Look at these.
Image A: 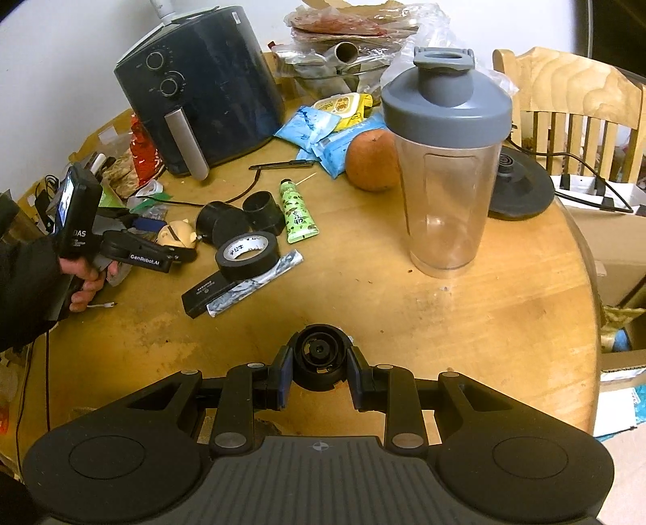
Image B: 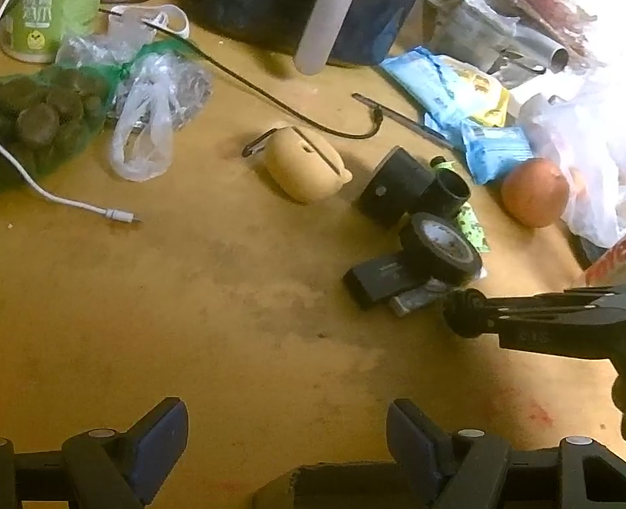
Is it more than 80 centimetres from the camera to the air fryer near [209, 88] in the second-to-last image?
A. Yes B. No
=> B. No
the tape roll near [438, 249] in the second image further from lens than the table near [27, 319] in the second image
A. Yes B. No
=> A. Yes
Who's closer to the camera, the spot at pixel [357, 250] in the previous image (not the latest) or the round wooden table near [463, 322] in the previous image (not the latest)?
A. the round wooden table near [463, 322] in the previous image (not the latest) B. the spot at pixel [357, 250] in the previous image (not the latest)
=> A. the round wooden table near [463, 322] in the previous image (not the latest)
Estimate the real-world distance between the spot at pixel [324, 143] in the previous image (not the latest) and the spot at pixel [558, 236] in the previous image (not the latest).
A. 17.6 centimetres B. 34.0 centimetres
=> B. 34.0 centimetres
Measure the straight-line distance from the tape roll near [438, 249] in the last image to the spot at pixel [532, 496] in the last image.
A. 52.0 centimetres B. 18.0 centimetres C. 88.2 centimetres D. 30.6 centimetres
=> D. 30.6 centimetres
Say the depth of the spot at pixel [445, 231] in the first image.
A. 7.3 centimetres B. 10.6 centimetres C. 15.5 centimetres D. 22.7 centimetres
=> D. 22.7 centimetres
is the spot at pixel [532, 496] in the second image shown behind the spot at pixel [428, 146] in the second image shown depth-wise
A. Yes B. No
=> B. No
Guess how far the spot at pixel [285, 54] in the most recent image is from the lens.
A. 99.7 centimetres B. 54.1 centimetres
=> B. 54.1 centimetres
